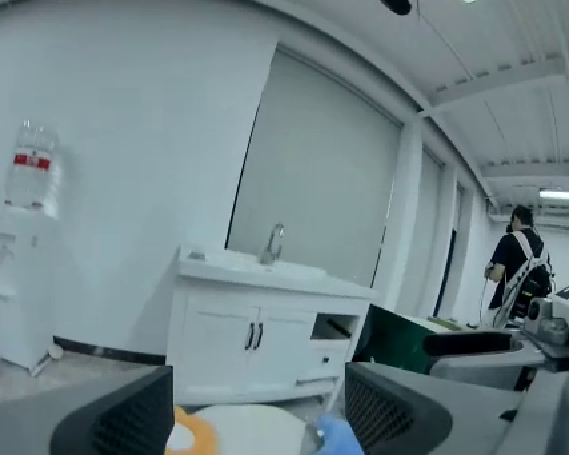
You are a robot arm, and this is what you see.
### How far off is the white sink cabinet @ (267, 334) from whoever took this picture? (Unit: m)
0.758 m.

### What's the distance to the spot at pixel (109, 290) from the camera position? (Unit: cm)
86.2 cm.

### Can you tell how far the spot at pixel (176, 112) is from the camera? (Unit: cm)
104.6 cm.

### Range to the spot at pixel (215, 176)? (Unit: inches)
45.4 in.

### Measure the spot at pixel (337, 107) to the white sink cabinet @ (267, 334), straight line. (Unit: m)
1.850 m.

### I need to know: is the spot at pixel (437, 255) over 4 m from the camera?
No.

